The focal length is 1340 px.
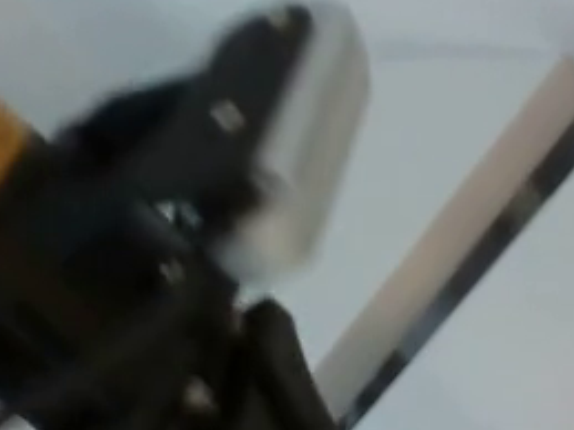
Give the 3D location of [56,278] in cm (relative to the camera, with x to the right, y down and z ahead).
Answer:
(-5.5, 1.5, 31.6)

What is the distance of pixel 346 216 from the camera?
35.88 inches

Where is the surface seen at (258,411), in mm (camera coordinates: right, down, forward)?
(-8, 52, 354)

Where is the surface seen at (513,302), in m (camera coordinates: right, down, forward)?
(0.116, 0.045, 0.704)

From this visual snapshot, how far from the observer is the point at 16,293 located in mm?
311

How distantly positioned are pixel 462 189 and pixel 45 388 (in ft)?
1.810

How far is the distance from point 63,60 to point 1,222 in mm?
1241

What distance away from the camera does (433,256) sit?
2.740 feet

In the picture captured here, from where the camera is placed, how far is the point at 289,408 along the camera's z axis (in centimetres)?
35.9

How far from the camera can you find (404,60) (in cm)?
101.0

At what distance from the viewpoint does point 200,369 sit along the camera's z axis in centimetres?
34.5

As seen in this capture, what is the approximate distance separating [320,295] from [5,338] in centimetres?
55.5

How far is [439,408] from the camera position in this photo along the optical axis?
2.225 feet

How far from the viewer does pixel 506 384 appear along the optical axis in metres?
0.659

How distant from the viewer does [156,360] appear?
330 mm
